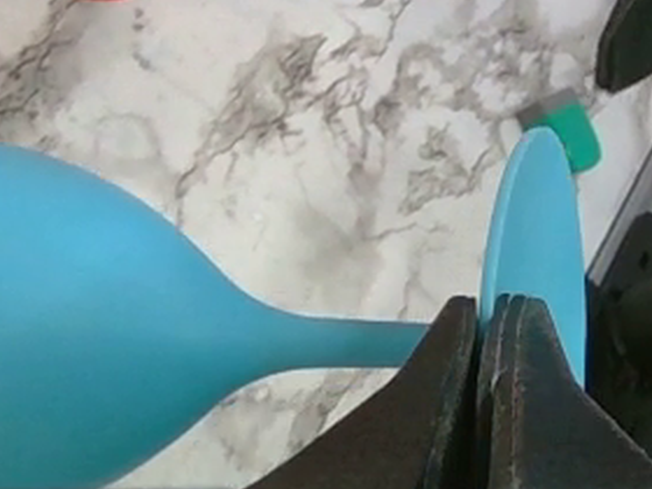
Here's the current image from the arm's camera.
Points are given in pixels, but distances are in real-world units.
The vector from point (259, 338) to point (438, 385) has a length of 0.087 m.
Measured from the camera, point (64, 215) is 0.192 m away.
Of point (415, 259) and point (82, 289), the camera is farther from point (415, 259).
Seen from the camera, point (259, 338) lies at a depth of 0.189 m.
Of point (438, 385) and point (364, 229), the more remote from the camera is point (364, 229).
